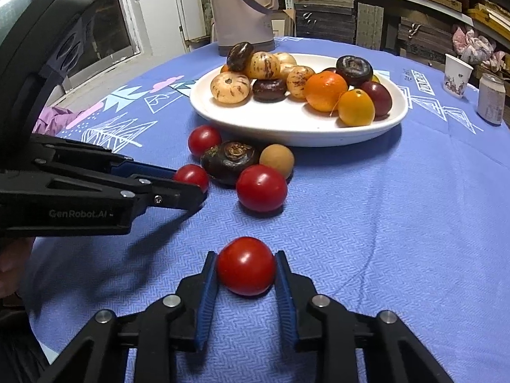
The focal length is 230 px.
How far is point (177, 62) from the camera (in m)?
0.516
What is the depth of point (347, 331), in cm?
6.0
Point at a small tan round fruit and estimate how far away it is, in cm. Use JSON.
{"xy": [230, 88], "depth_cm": 23.4}
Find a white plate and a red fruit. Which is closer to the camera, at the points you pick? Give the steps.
White plate: pixel (288, 122), depth: about 21.7 cm
Red fruit: pixel (245, 266), depth: about 10.4 cm
Comparison: 10.4 < 21.7
Closer to the camera: red fruit
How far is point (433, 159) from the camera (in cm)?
16.6
